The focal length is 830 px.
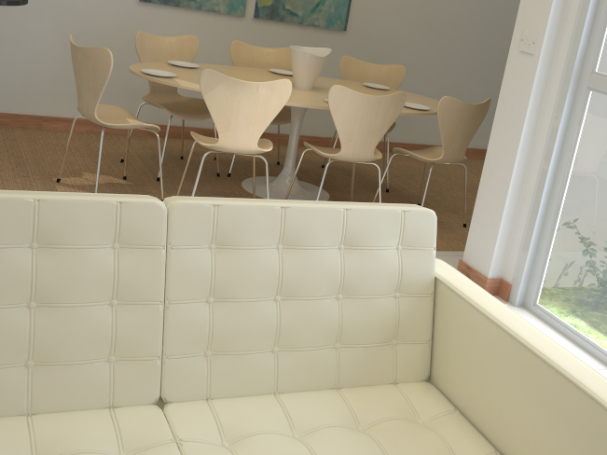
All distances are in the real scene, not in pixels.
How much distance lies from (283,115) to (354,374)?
3909mm

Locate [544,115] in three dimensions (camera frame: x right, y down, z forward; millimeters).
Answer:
(1220, -570, 4101)

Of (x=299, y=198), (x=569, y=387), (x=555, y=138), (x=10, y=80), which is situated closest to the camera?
(x=569, y=387)

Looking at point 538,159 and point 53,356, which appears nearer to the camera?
point 53,356

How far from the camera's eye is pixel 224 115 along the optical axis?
4540 millimetres

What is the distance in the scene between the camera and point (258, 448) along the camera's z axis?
194 cm

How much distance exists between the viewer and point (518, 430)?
2.02 meters

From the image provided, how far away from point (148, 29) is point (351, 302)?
461 cm

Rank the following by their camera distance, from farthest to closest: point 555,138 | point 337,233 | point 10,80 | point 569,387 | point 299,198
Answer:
point 10,80 > point 299,198 > point 555,138 > point 337,233 > point 569,387

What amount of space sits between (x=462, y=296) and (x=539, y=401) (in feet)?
1.30

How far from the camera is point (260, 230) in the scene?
214cm

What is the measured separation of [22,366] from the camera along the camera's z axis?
6.35 ft

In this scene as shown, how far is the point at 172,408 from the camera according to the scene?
6.71 feet

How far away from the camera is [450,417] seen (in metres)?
2.21

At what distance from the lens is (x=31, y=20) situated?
19.7ft

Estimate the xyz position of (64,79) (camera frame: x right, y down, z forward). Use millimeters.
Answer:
(-1765, -1099, 6245)

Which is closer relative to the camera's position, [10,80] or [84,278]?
[84,278]

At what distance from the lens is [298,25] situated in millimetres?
6776

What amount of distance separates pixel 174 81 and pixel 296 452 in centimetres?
335

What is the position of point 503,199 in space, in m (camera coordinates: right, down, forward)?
(1.04, -0.15, 4.25)

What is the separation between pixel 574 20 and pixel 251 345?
263 centimetres

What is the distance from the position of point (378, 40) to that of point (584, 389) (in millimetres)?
5641
